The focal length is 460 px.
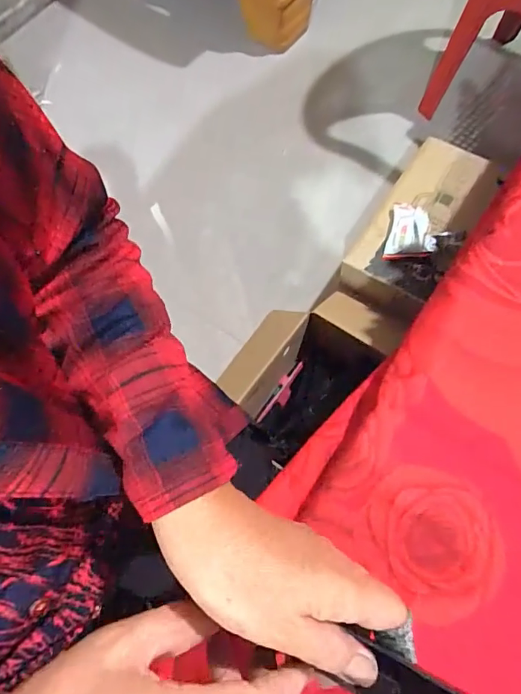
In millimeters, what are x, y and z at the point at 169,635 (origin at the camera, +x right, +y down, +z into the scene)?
(-45, 143, 230)

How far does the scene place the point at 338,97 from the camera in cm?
137.2

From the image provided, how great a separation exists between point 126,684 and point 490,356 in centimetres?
32.6

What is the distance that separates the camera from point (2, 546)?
0.236m

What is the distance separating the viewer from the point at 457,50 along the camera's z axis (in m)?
1.197

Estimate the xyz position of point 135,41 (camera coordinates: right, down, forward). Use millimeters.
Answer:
(-401, -982, 1493)

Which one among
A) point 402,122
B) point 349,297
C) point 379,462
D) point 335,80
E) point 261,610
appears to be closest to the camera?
point 261,610

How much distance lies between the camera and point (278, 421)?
0.788m

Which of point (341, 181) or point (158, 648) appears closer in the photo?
point (158, 648)

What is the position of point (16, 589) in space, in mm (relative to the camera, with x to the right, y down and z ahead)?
(-137, 136, 260)

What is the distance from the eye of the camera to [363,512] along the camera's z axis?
328 millimetres

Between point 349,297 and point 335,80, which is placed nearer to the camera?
point 349,297

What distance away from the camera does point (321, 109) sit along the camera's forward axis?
140.3cm

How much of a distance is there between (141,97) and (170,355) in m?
1.581

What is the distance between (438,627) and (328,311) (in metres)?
0.541

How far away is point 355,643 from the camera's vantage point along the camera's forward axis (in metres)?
0.233

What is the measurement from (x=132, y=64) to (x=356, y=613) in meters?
1.657

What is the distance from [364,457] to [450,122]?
119.4 centimetres

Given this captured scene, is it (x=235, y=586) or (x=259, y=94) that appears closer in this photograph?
(x=235, y=586)

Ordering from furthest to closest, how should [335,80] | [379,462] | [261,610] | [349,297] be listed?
[335,80]
[349,297]
[379,462]
[261,610]

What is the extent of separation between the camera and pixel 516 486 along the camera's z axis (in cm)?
32.7

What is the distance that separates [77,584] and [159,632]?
4.40 inches

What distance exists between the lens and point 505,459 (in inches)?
13.22
